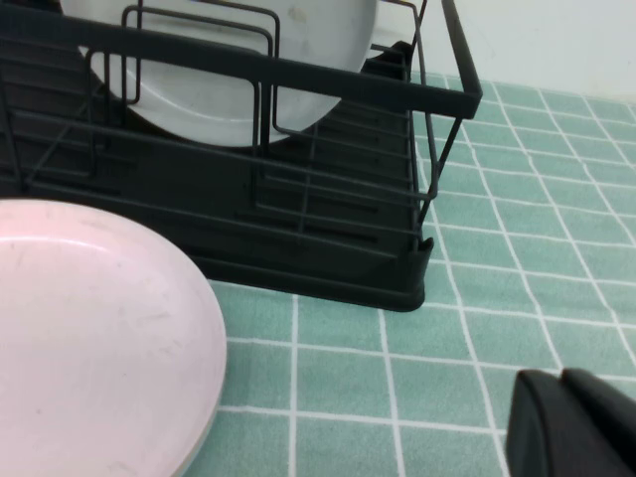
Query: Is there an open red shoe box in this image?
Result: No.
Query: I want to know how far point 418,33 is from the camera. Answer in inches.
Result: 18.8 inches.
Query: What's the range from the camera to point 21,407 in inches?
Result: 9.5 inches.
